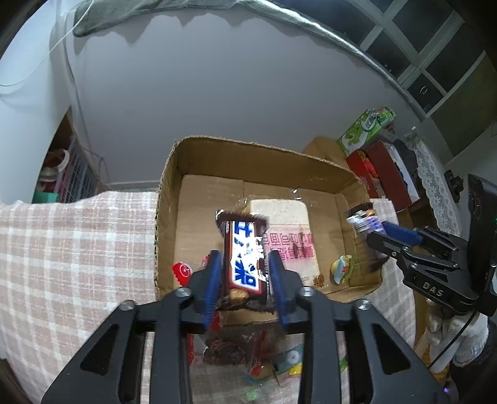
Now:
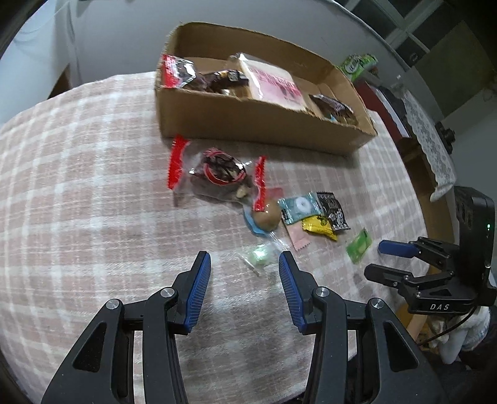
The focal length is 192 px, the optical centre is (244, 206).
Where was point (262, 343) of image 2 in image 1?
out of view
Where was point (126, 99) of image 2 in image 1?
[123, 247]
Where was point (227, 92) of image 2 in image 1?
hidden
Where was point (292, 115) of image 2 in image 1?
hidden
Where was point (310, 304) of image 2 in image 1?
on the gripper
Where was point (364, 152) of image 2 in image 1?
hidden
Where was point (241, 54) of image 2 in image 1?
[252, 198]
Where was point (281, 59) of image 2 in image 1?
[298, 175]
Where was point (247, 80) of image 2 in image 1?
hidden
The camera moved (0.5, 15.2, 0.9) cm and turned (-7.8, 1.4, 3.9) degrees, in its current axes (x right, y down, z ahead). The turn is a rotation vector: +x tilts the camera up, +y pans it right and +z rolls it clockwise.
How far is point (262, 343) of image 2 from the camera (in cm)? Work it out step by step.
In image 1: out of view, so can't triangulate
Depth by eye ≈ 13.6 cm
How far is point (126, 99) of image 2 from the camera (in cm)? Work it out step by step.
In image 1: (123, 247)
Lens distortion: too large to triangulate
Depth by eye ≈ 16.5 cm
